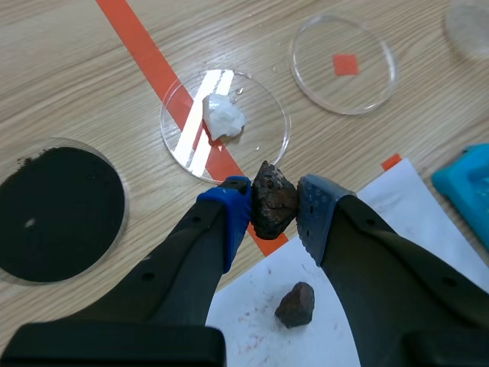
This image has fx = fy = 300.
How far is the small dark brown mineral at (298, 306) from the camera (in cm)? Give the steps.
Real size ~ 2.7 cm
Endpoints: (283, 324), (313, 291)
Apparent size = sqrt((313 - 283)**2 + (324 - 291)**2) = 45 px
Distance from the camera = focal length * real size / apparent size = 300 * 2.7 / 45 = 18.0 cm
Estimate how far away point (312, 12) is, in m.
0.268
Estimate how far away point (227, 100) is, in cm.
21.7
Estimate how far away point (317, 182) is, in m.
0.122
